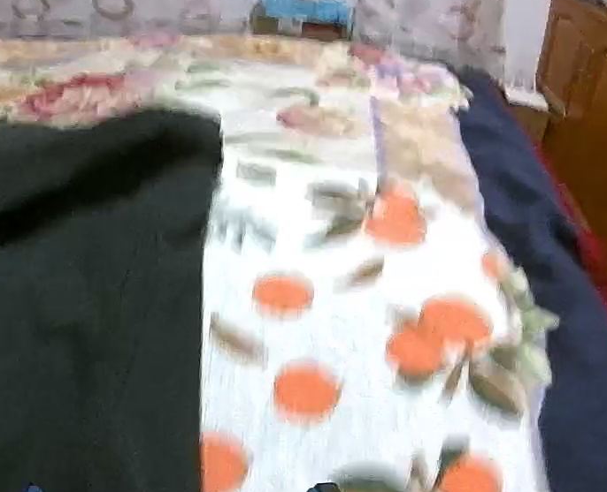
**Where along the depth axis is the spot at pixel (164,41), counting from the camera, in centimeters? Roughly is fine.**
117 cm

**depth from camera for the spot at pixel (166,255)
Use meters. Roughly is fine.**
0.20 m

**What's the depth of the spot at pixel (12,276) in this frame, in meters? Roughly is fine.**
0.18 m

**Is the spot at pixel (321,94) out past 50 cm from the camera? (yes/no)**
yes

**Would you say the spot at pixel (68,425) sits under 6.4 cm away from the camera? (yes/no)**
no

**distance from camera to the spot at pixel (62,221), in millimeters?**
207 mm

